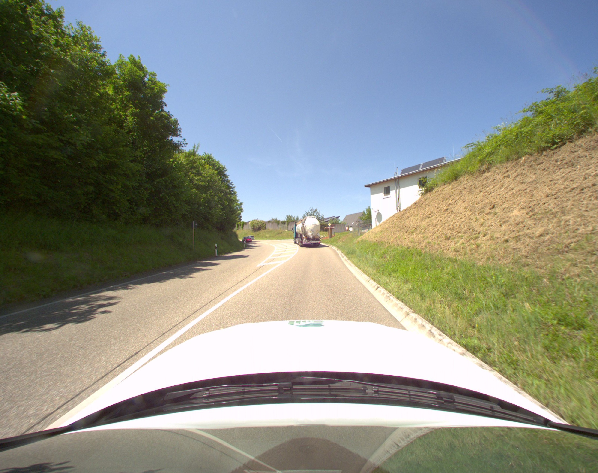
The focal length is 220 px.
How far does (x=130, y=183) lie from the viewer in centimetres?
1191

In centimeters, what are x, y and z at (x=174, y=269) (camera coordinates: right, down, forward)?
(-658, 172, 1142)

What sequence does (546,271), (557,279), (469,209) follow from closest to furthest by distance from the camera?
(557,279)
(546,271)
(469,209)

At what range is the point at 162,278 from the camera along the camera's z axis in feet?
28.0

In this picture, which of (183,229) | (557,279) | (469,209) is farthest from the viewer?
(183,229)

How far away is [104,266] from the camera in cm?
889

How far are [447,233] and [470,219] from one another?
0.76m

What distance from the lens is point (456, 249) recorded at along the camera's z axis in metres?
6.22

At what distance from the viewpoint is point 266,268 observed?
1096cm

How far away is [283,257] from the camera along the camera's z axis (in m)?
17.1

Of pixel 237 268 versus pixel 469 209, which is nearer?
pixel 469 209

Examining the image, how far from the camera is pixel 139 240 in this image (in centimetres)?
1263

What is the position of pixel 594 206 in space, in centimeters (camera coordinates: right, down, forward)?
(530, -52, 406)

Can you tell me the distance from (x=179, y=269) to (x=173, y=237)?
6.90 metres

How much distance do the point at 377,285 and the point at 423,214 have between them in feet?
19.8

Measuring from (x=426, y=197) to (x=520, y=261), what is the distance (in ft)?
28.8

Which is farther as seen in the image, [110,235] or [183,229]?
[183,229]

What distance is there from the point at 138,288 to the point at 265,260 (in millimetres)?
8236

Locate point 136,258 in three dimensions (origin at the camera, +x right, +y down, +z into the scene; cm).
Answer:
(-823, 114, 1104)

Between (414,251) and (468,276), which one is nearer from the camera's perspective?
(468,276)

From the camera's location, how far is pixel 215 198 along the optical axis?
28.0m

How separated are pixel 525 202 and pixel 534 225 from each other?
1.08 metres

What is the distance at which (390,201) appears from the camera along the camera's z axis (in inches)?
935
